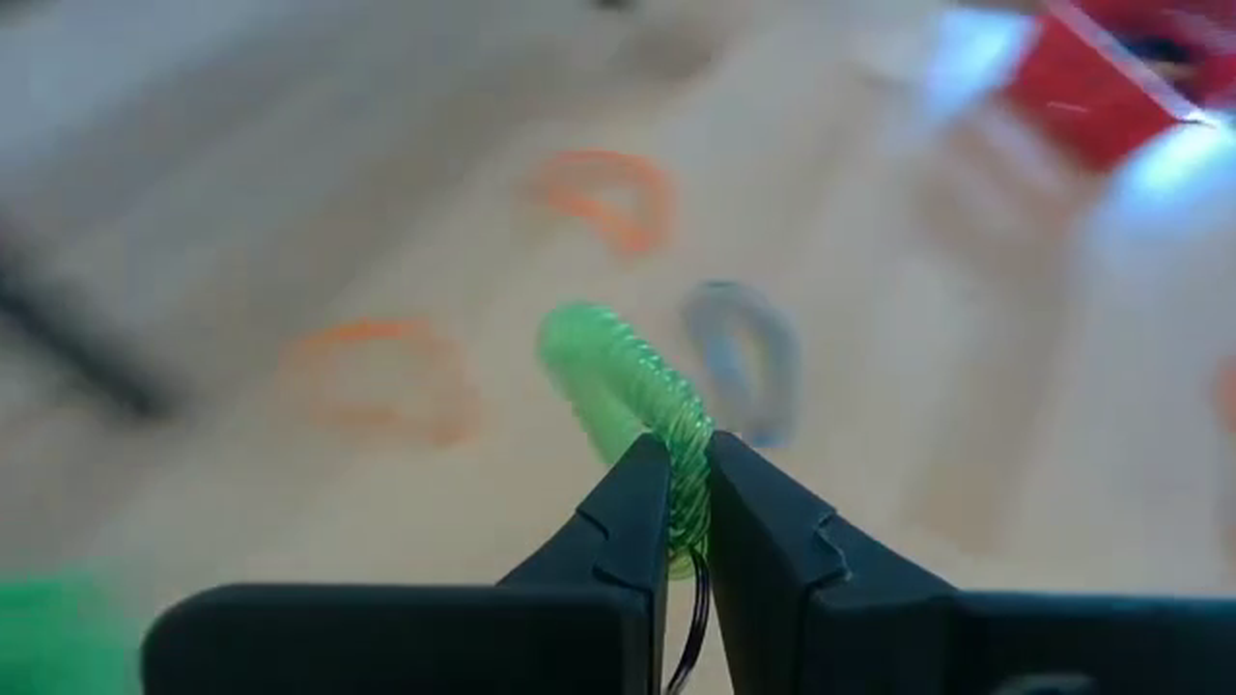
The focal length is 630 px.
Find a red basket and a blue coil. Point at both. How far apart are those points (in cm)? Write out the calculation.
Red basket: at (1084, 87), depth ≈ 35.6 cm
Blue coil: at (727, 309), depth ≈ 28.5 cm
Difference in the image plane ≈ 25.6 cm
Depth difference = 35.6 − 28.5 = 7.1 cm
Straight-line distance = √(difference in the image plane² + depth difference²) = √(25.6² + 7.1²) = 26.6 cm
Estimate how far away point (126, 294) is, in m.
0.24
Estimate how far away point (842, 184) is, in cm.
33.4
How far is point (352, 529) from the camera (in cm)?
21.7
